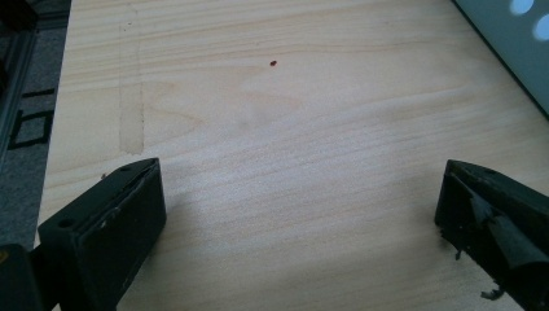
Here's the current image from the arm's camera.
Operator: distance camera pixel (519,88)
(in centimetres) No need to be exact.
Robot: The camera is separated from pixel (519,88) by 12 cm.
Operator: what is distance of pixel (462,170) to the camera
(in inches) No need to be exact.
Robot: The distance from the camera to pixel (462,170) is 3 in.
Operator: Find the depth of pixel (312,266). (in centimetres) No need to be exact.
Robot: The z-distance from the camera to pixel (312,266) is 9 cm.
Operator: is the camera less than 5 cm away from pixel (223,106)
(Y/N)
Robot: N
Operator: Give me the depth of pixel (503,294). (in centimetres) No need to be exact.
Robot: The depth of pixel (503,294) is 8 cm.
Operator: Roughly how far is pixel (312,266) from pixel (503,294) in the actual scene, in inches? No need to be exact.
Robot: Going straight from pixel (312,266) to pixel (503,294) covers 2 in.
